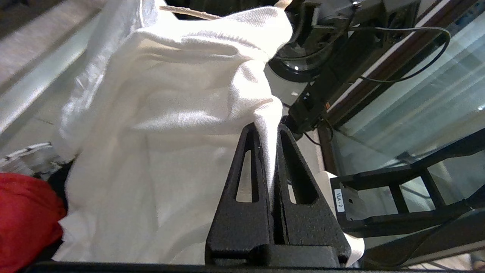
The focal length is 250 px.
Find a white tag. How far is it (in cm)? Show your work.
Position in the image: (339, 200)
Opposite edges: (337, 188), (341, 212)
Apparent size = sqrt((341 - 337)^2 + (212 - 188)^2) = 24 px
Actual size ≈ 3.8 cm
Distance from the camera = focal length * actual size / apparent size = 250 * 3.8 / 24 = 39.6 cm
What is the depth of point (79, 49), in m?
1.080
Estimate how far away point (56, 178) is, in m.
0.570
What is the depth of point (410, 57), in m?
1.337
